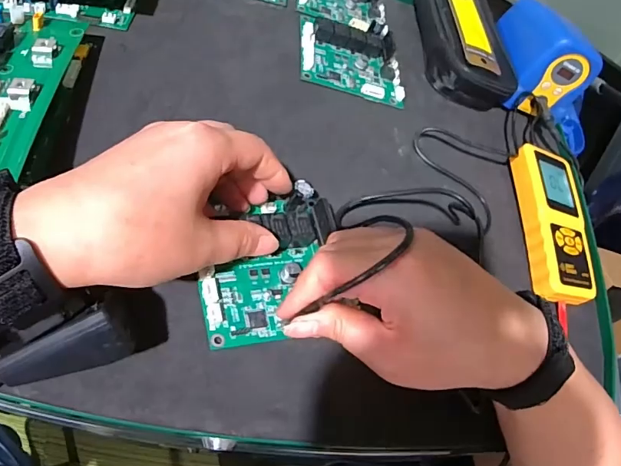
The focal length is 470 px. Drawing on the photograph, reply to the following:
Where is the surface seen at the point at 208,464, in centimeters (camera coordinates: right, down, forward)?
(-22.8, 53.7, 97.9)

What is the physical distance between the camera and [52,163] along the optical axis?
0.835ft

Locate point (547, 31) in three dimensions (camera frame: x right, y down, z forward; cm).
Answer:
(24.3, -20.3, 40.1)

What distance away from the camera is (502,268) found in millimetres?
357

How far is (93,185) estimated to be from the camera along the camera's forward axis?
0.17m

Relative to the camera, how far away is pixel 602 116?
0.94 m

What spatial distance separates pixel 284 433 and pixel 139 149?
0.551ft

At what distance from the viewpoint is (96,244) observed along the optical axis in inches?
6.48

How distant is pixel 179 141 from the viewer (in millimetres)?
193

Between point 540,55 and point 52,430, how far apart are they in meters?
1.15

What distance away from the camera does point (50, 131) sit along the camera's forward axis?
26.2cm

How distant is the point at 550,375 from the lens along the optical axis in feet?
0.70

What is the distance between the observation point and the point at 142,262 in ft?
0.59

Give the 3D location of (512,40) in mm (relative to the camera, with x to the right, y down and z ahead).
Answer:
(218, -204, 439)
